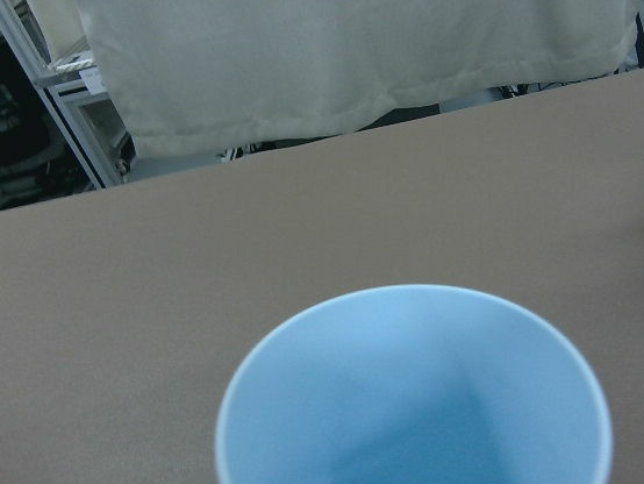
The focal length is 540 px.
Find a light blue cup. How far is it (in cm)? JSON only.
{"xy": [416, 385], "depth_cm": 16.8}
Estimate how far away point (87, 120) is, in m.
1.158
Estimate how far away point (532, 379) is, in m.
0.148
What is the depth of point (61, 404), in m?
0.325
